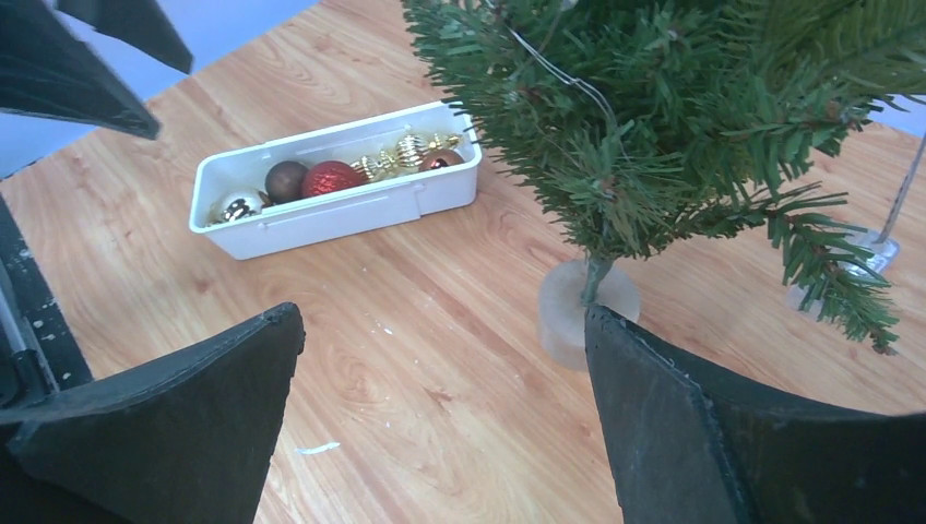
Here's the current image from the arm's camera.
Operator: Which half of the photo would you search to find the dark brown ball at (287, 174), left or right?
Robot: left
Operator: For someone standing in front of the camera and facing it, is the dark brown ball to their right or left?
Robot: right
Operator: Gripper's leading side when heading for the red glitter bauble, camera view: left or right?
Robot: left
Operator: If the gripper shifted slightly left, as seen from its camera, would its distance to the red glitter bauble become larger or smaller?
Robot: smaller
